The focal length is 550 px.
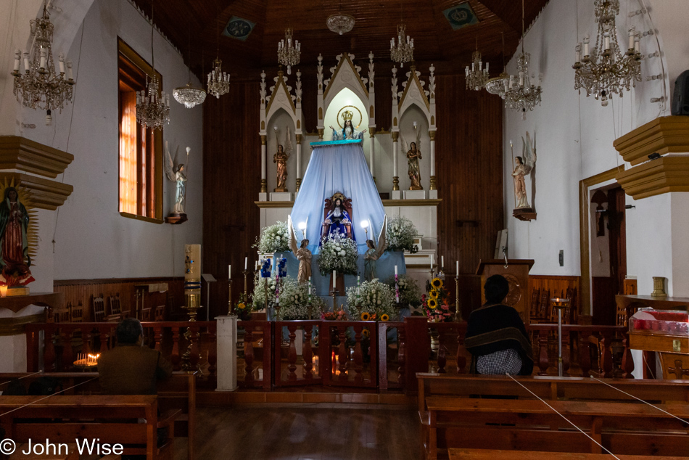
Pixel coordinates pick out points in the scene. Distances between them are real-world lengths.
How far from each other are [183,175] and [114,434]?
8134 mm

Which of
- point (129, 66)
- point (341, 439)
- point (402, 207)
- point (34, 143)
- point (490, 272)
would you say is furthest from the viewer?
point (402, 207)

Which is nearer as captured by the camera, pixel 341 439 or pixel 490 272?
pixel 341 439

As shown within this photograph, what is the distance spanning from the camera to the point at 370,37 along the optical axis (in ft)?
38.1

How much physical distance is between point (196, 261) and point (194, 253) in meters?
0.11

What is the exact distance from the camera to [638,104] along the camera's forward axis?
557 cm

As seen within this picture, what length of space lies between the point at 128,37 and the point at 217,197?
4.29 metres

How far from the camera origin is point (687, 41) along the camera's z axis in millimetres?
5051

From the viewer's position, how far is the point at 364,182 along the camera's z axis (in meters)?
9.37

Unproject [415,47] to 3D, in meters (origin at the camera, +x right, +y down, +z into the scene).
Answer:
(1.54, -3.97, 11.88)

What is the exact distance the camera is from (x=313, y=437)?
13.8 ft

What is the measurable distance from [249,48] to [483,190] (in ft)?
19.6

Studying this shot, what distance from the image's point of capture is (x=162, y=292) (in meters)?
9.88

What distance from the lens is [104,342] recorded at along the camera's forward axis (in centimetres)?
488

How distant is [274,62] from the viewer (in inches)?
492

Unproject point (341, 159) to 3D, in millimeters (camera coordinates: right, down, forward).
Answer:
(-44, -1228, 9484)

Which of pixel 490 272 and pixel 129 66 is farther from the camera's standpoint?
pixel 129 66

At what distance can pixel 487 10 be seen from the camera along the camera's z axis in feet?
33.9

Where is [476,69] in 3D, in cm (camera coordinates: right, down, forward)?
(235, -285, 969)

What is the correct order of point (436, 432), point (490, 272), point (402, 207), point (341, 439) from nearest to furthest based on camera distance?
point (436, 432), point (341, 439), point (490, 272), point (402, 207)

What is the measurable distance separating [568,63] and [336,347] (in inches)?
217

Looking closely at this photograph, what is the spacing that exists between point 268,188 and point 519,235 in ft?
17.6

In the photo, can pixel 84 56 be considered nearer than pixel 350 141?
Yes
